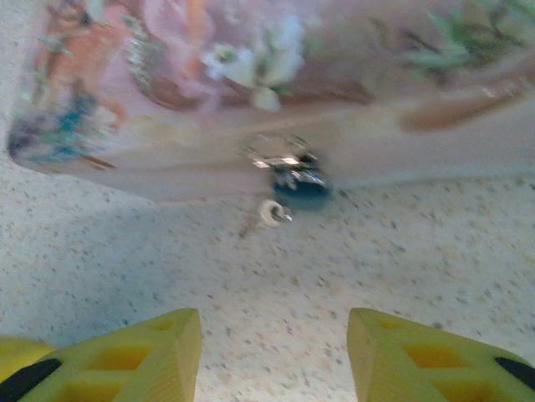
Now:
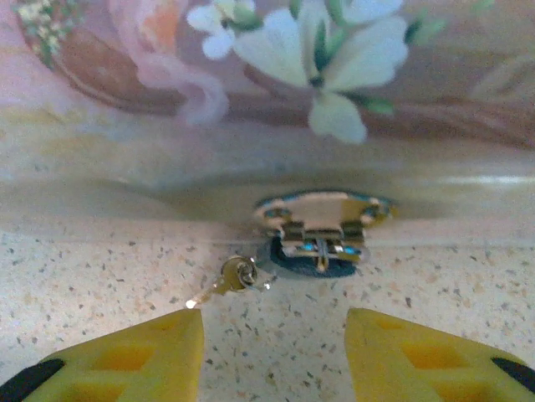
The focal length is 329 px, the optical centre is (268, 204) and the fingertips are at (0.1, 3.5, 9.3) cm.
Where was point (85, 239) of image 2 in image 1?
[175, 198]
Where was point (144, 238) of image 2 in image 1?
[210, 194]
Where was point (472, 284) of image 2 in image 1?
[446, 209]
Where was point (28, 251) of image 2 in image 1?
[145, 209]
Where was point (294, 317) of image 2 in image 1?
[311, 240]
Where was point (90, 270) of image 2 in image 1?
[180, 219]
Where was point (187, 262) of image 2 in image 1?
[239, 209]
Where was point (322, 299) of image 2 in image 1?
[330, 227]
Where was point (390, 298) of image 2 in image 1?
[380, 223]
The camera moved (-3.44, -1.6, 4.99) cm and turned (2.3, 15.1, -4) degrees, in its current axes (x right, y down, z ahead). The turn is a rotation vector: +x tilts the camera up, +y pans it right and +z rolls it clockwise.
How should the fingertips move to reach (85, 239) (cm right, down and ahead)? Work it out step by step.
In image 1: (175, 198)
Lens distortion: small
Without the rotation = (175, 198) rotated by (-2.3, -15.1, 4) degrees = (72, 201)
Shift in y = 201 - 239 = -38 px
Pixels from centre = 201 - 204 = -3 px
Depth = (focal length * move down - pixels from centre * move ahead) / shift = (329 * (-1.6) - (-3) * 4.99) / (-38) = (-526.4 - (-14.97)) / (-38) = -511.43 / (-38) = 13.5 cm
Right of the camera = (x - centre x) * depth / focal length = (85 - 268) * 13.5 / 329 = -7.5 cm
Down from the camera = (y - centre y) * depth / focal length = (239 - 204) * 13.5 / 329 = 1.4 cm
From the fingertips = (right, down, depth) - fingertips = (-7.5, 1.4, 13.5) - (0.1, 3.5, 9.3) = (-7.6, -2.1, 4.2) cm
Is that point where the fingertips would close? no
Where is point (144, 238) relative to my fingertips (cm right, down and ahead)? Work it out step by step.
In image 1: (210, 194)
Lens distortion: small
Without the rotation = (210, 194) rotated by (-2.3, -15.1, 4) degrees = (115, 199)
Shift in y = 199 - 238 = -39 px
Pixels from centre = 199 - 204 = -5 px
Depth = (focal length * move down - pixels from centre * move ahead) / shift = (329 * (-1.6) - (-5) * 4.99) / (-39) = (-526.4 - (-24.95)) / (-39) = -501.45 / (-39) = 12.9 cm
Right of the camera = (x - centre x) * depth / focal length = (144 - 268) * 12.9 / 329 = -4.9 cm
Down from the camera = (y - centre y) * depth / focal length = (238 - 204) * 12.9 / 329 = 1.3 cm
From the fingertips = (right, down, depth) - fingertips = (-4.9, 1.3, 12.9) - (0.1, 3.5, 9.3) = (-5.0, -2.2, 3.6) cm
Is that point where the fingertips would close? no
